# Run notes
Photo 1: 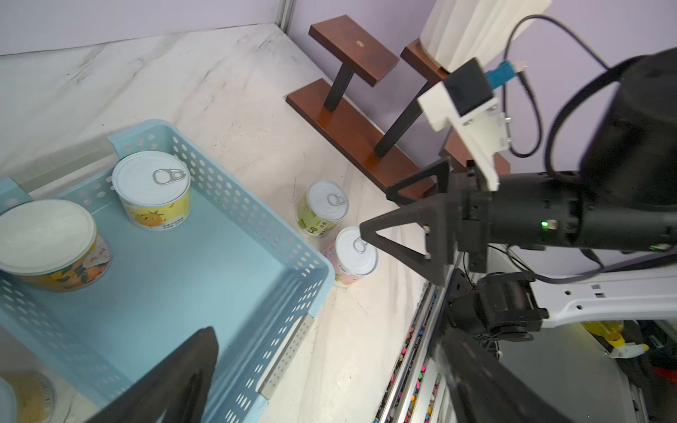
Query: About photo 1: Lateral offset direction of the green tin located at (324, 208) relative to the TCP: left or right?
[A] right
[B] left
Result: B
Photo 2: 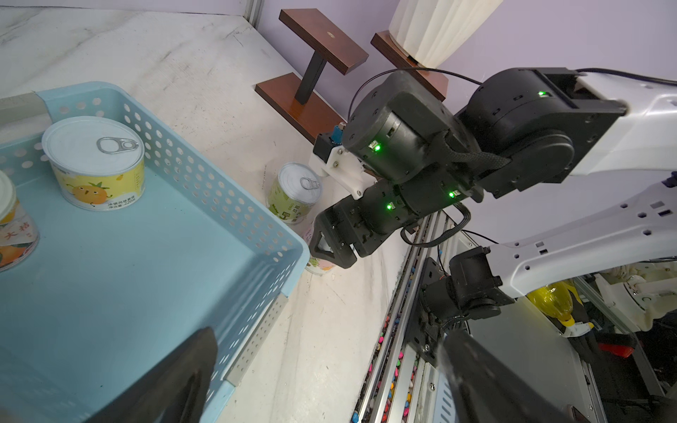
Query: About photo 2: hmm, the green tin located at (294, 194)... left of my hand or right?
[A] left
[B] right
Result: A
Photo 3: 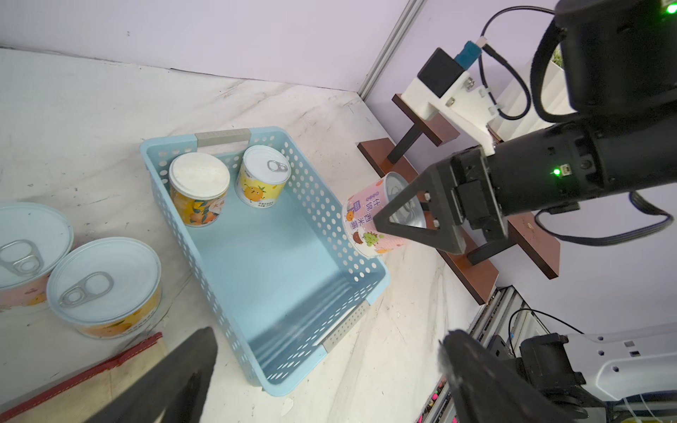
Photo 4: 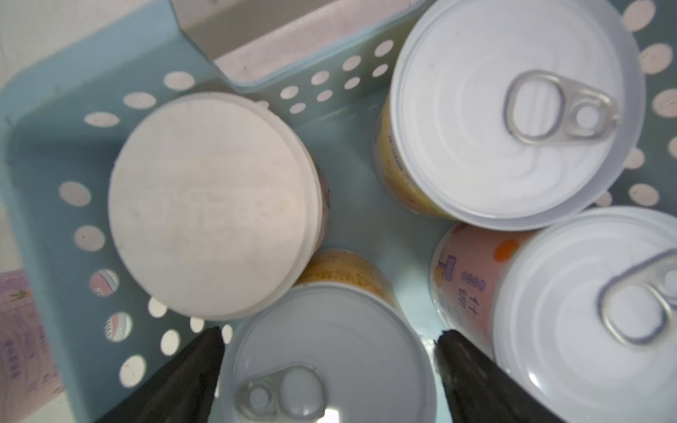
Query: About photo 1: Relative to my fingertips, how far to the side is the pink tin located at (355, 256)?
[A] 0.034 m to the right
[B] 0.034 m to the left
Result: A
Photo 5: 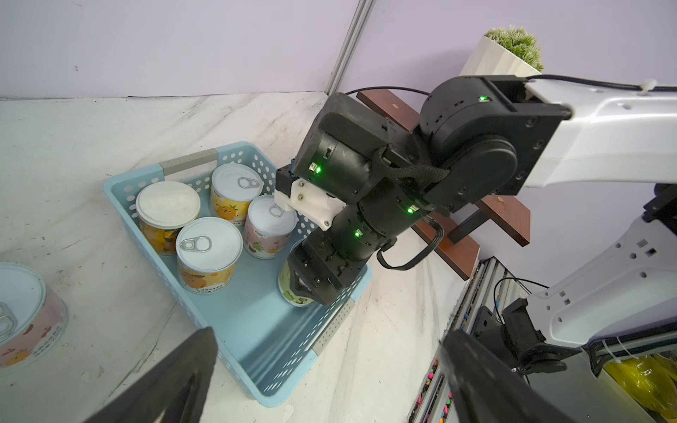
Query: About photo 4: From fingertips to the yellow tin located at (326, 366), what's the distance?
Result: 0.012 m.
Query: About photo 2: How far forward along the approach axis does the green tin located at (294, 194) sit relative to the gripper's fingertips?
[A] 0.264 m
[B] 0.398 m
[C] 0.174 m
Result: A
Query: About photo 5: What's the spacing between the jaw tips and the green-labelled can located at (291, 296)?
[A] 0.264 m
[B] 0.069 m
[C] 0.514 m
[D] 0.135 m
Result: A
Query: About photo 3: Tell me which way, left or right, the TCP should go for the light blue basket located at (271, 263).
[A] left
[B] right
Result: A
